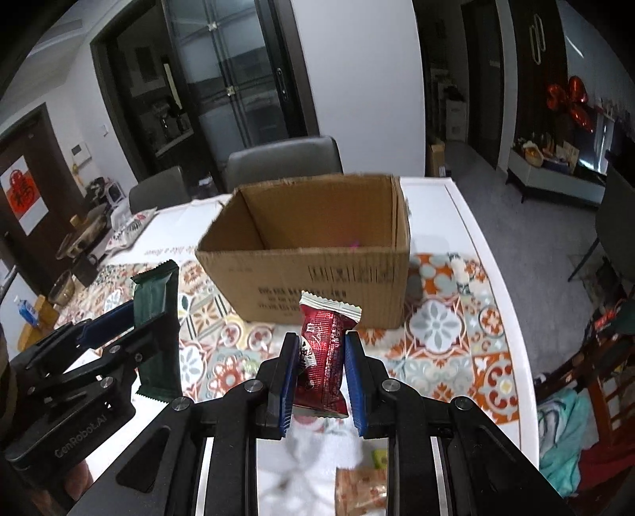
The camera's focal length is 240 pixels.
The camera sees the point at x=452, y=128 at a depth of 255.6 centimetres.
Measured from the camera, the point at x=277, y=393 is 7.3 centimetres away.
Looking at the point at x=212, y=380 and the point at x=282, y=171, what sits nearer the lens is the point at x=212, y=380.
When the point at x=261, y=352 and the point at x=459, y=222 are compared by camera distance, the farther is the point at x=459, y=222.
